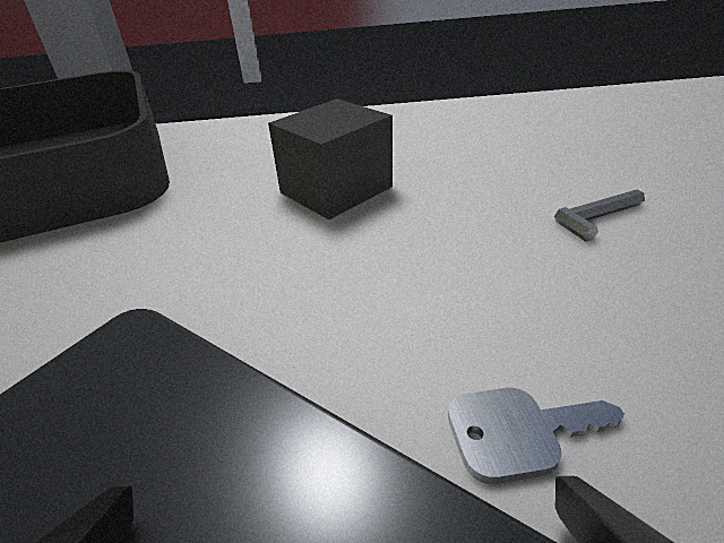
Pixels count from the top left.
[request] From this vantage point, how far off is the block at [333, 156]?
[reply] That's 0.186 m.
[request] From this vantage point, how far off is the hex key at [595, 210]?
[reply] That's 0.187 m.
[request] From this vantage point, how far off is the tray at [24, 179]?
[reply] That's 0.188 m.
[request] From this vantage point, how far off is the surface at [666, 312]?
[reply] That's 0.147 m.
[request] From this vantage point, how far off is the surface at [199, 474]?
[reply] That's 0.101 m.
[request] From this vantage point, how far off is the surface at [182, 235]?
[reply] That's 0.196 m.
